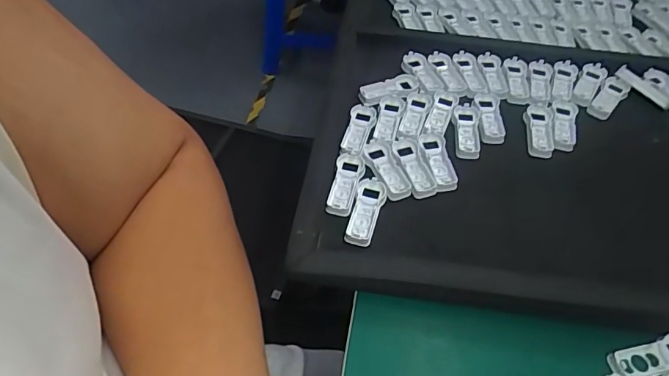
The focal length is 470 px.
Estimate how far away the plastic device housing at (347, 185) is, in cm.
36.5
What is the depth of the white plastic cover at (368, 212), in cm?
34.9
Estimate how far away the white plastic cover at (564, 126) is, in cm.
41.7
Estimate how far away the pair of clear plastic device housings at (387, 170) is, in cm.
37.3
